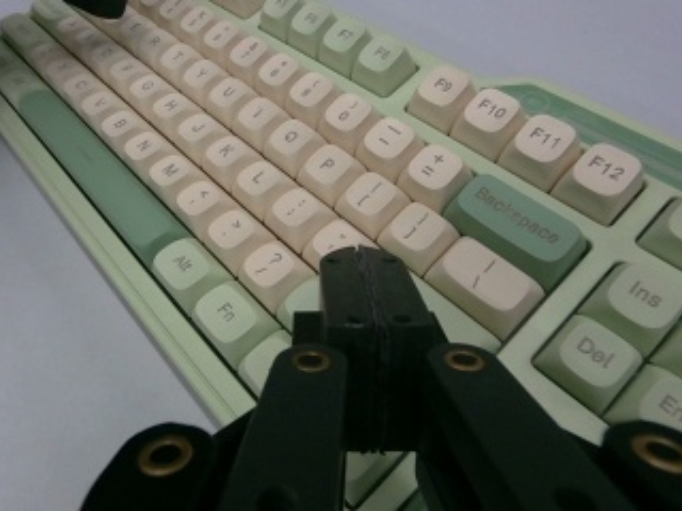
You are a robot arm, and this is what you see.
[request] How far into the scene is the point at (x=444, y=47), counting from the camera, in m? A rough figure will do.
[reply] about 0.22 m
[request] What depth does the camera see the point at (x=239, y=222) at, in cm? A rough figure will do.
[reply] about 15 cm
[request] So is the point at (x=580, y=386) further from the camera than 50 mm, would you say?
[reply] yes
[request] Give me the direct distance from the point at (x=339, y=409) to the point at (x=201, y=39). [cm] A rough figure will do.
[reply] about 19 cm
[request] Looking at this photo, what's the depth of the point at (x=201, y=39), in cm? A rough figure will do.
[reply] about 20 cm
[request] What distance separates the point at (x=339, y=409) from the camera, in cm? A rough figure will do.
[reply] about 6 cm
